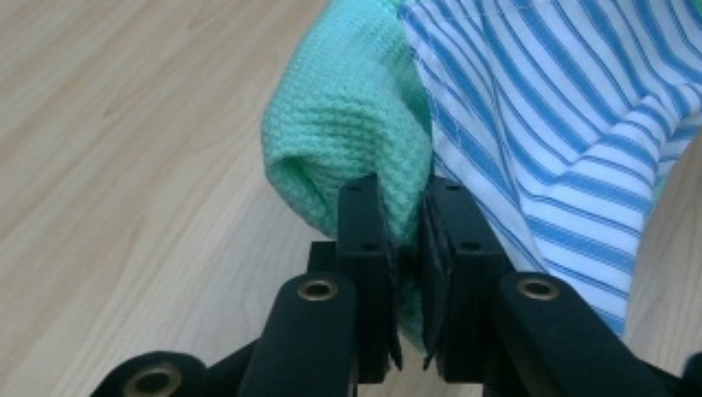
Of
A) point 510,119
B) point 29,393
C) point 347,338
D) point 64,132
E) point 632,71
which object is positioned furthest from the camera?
point 64,132

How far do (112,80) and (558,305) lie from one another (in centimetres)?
29.2

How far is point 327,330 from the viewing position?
0.064 meters

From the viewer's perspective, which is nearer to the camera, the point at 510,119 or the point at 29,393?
the point at 510,119

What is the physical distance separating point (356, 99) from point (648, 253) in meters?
0.182

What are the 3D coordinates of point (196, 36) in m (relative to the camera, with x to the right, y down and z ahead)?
(-0.095, -0.099, 0.301)

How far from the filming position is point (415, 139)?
9.9cm

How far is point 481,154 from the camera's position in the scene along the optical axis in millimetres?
109

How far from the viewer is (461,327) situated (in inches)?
3.03

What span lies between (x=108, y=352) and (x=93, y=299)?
28 mm

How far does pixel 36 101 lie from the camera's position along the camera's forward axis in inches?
11.23

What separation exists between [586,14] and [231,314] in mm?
181

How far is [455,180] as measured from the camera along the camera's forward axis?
0.331 feet

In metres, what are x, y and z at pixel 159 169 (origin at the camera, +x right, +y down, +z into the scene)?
(-0.101, -0.015, 0.255)

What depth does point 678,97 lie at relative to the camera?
5.81 inches

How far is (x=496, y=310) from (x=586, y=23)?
11.9cm

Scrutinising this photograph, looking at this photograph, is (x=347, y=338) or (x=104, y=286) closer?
(x=347, y=338)

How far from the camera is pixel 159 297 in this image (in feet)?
0.725

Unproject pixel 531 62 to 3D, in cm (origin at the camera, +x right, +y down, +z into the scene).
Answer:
(5.3, -4.0, 13.9)

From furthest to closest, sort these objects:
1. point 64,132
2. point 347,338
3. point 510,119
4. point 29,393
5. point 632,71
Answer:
point 64,132 → point 29,393 → point 632,71 → point 510,119 → point 347,338

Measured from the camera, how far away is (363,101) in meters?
0.098

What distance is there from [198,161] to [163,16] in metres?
0.118
